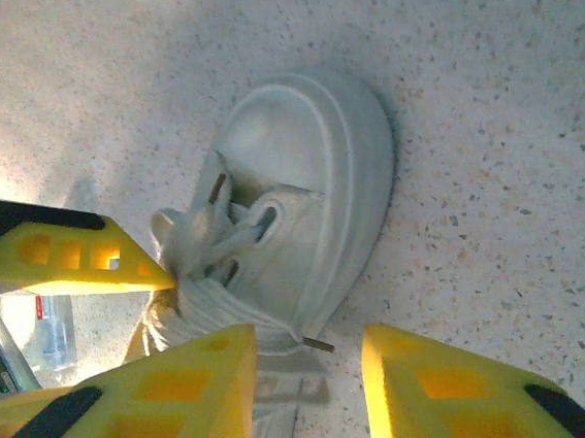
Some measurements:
Along the approach direction, how far must the gripper still advance to reach the shoe in m? -> 0.076
Looking at the gripper, is the shoe off to its left or its right? -> left
